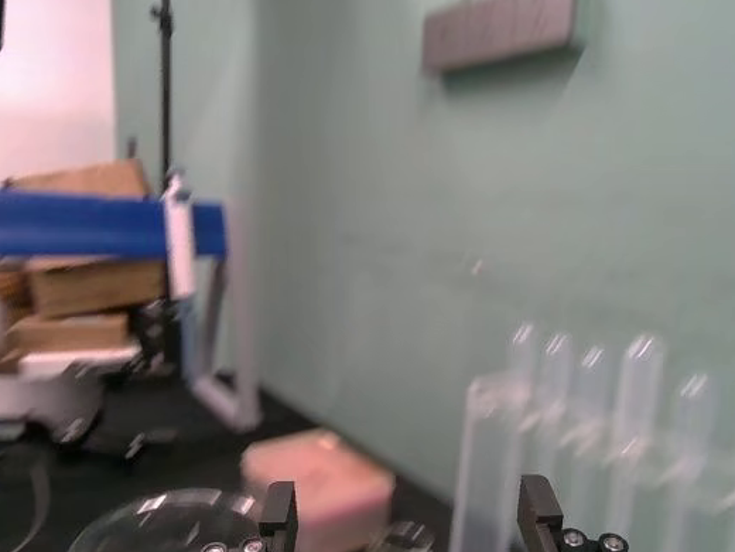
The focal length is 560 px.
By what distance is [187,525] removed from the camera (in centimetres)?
29.2

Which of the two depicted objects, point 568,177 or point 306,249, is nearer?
point 568,177

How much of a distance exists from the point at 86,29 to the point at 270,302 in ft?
5.739

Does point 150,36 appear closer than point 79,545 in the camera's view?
No

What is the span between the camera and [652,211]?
63.3 centimetres

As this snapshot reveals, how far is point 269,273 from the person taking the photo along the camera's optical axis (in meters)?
1.395

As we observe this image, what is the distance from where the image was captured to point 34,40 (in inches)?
89.93

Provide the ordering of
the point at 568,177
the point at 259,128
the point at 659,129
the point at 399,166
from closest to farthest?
1. the point at 659,129
2. the point at 568,177
3. the point at 399,166
4. the point at 259,128

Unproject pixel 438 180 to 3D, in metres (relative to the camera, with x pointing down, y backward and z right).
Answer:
(-0.153, -0.906, 0.116)

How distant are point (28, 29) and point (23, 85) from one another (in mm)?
221

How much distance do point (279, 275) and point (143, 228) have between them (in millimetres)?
727

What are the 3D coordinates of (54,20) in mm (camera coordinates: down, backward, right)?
(-1036, -2312, -1272)

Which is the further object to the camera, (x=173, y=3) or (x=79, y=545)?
(x=173, y=3)

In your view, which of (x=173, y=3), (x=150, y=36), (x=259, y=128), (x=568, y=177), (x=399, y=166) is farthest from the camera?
(x=150, y=36)

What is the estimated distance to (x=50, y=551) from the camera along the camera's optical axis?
1.387 feet

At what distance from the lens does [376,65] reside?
40.23 inches

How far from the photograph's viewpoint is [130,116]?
91.23 inches

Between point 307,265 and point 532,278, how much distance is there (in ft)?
1.966

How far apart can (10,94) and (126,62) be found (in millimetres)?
469

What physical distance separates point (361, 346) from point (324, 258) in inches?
8.39

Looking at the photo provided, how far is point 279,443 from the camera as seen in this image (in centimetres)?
51.4

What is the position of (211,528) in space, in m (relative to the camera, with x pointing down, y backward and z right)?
(0.135, -0.291, -0.083)

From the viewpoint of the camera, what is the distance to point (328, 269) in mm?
1177
